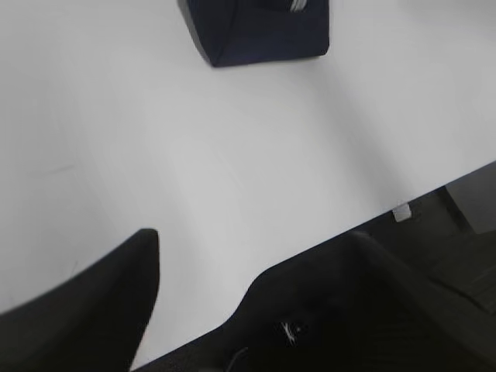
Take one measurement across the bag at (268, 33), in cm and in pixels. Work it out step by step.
Real size ≈ 14.2 cm
Edges: (198, 33), (328, 33)
Size in pixels = 328 - 198 = 130 px
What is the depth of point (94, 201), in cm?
34.6
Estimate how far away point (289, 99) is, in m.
0.42
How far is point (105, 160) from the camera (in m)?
0.36
